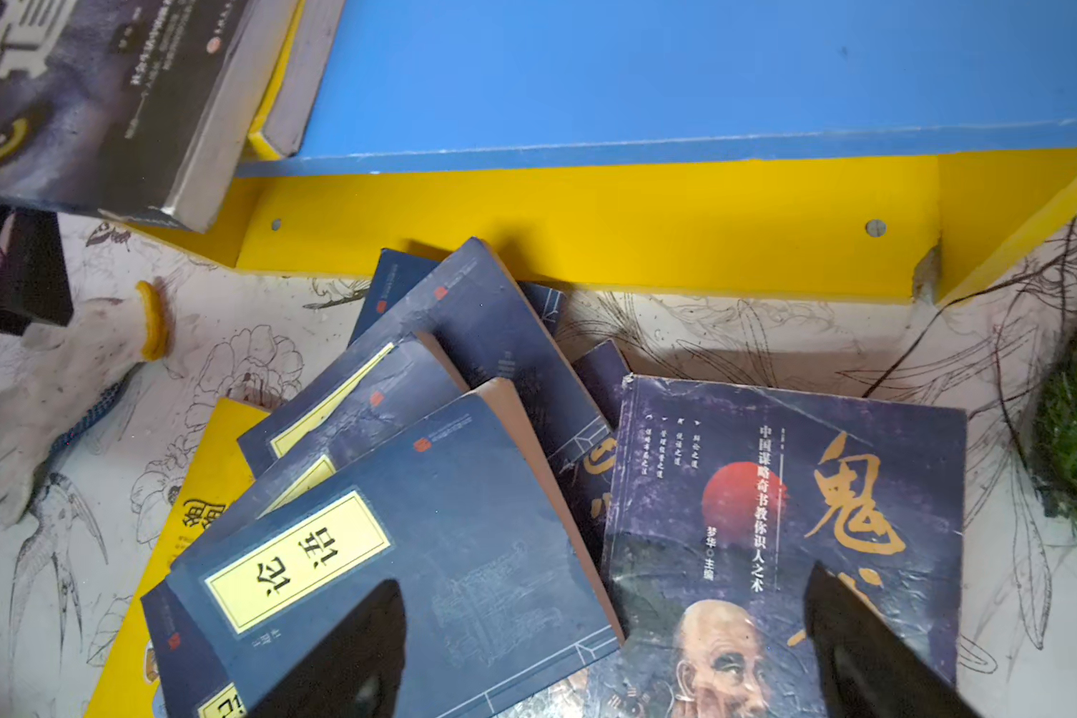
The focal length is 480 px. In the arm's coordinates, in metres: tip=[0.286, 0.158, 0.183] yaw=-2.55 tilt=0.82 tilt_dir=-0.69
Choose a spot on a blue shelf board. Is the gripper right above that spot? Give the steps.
Blue shelf board: at (543, 41)
Where the gripper would land: (697, 549)
Gap right in the picture ≈ -0.034 m
Gap up in the picture ≈ 0.171 m
Picture right, in the arm's axes = (cos(yaw), sin(yaw)) = (cos(-2.55), sin(-2.55)) = (-0.830, -0.558)
Picture up, in the arm's axes = (-sin(yaw), cos(yaw)) = (0.558, -0.830)
Move = gap right * picture right + gap up * picture up = -0.034 * (-0.830, -0.558) + 0.171 * (0.558, -0.830) = (0.124, -0.123) m
Target = tip + move = (0.286, 0.158) + (0.124, -0.123) = (0.410, 0.035) m
Length of the move = sqrt(0.124^2 + (-0.123)^2) = 0.175 m
Lined up (within 0.02 m)? 0.175 >= 0.02, so no
